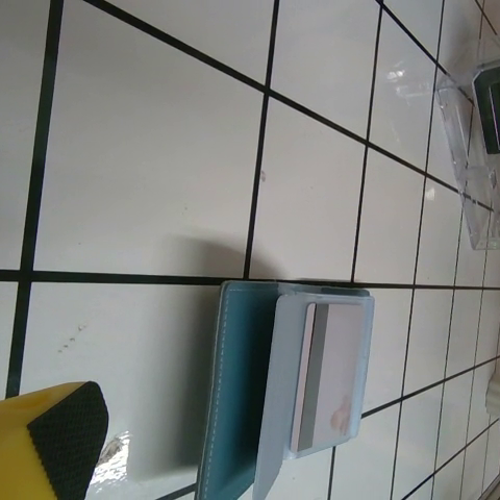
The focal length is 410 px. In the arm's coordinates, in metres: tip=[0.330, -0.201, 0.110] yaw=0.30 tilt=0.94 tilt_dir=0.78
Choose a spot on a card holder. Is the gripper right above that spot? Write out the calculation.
Card holder: at (240, 396)
Spot straight below the gripper: (100, 327)
Gap right in the image: about 0.048 m
Gap up in the image: about -0.036 m
Image right, in the arm's axes = (cos(yaw), sin(yaw)) = (cos(0.30), sin(0.30)) = (0.955, 0.296)
Image up, in the arm's axes = (-sin(yaw), cos(yaw)) = (-0.296, 0.955)
Move = gap right * image right + gap up * image up = 0.048 * (0.955, 0.296) + (-0.036) * (-0.296, 0.955) = (0.056, -0.020) m
Target = tip + move = (0.330, -0.201) + (0.056, -0.020) = (0.386, -0.221) m
Length of the move = sqrt(0.056^2 + (-0.020)^2) = 0.059 m
Lined up (within 0.02 m)? 0.059 >= 0.02, so no
